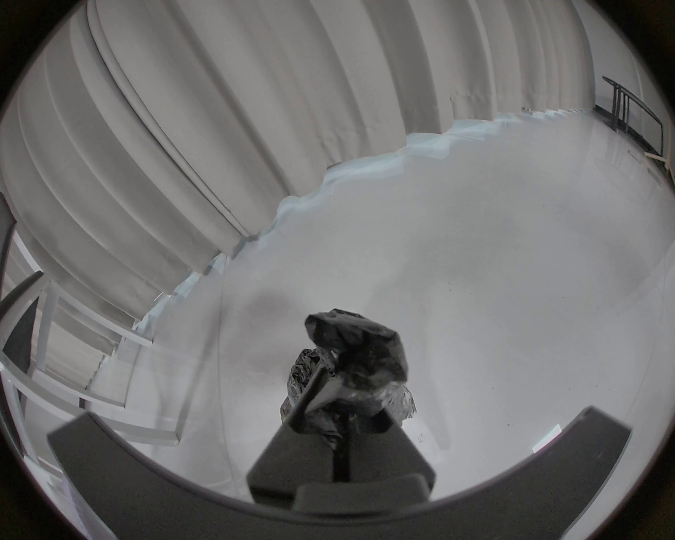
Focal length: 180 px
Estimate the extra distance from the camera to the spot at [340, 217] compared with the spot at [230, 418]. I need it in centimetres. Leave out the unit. 16.8
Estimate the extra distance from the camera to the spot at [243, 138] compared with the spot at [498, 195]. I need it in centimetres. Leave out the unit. 6.5
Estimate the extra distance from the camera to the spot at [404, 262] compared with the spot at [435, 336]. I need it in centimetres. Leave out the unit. 7.2
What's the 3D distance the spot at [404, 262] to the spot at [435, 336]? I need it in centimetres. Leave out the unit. 11.4
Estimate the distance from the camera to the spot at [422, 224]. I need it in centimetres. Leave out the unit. 28.2
